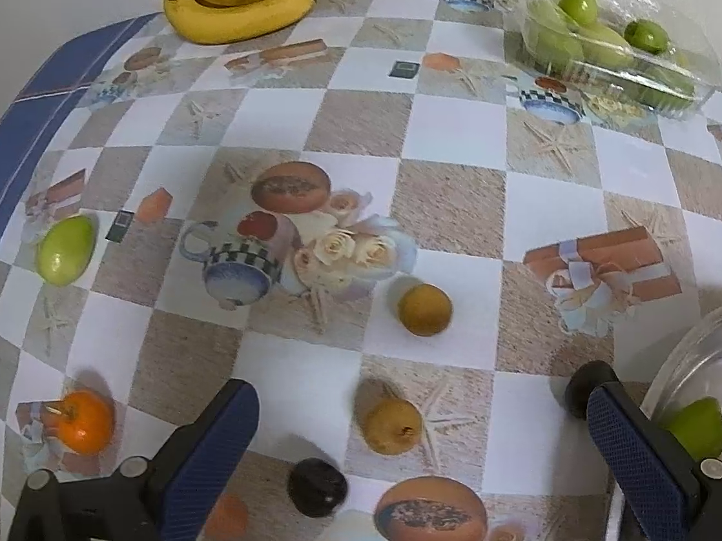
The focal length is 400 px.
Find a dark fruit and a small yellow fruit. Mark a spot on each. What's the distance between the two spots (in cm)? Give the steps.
Dark fruit: at (317, 485), depth ≈ 14.7 cm
Small yellow fruit: at (425, 308), depth ≈ 18.4 cm
Offset across the image ≈ 8.7 cm
Depth offset = 18.4 − 14.7 = 3.7 cm
Straight-line distance = √(offset across the image² + depth offset²) = √(8.7² + 3.7²) = 9.5 cm
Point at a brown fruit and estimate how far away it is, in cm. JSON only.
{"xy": [392, 427], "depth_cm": 15.8}
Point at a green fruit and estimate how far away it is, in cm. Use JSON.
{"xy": [579, 2], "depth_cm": 28.5}
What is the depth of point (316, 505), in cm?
14.4
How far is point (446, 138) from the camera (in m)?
0.25
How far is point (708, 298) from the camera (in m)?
0.21
